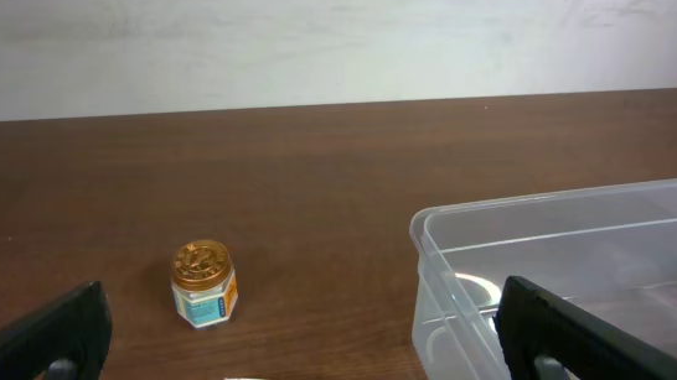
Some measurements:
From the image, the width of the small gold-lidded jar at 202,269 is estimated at four centimetres.
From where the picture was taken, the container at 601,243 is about twenty-eight centimetres away.
